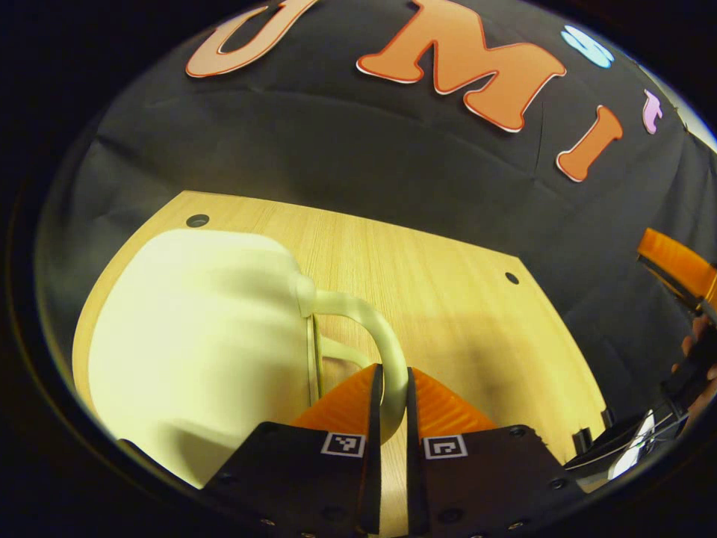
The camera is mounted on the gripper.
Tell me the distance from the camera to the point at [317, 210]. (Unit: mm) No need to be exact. The depth is 545 millimetres.
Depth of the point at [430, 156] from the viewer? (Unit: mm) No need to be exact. Around 432 millimetres.
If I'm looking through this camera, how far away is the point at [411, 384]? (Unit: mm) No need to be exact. The depth is 113 millimetres.
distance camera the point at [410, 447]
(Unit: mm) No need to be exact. Around 61 millimetres.
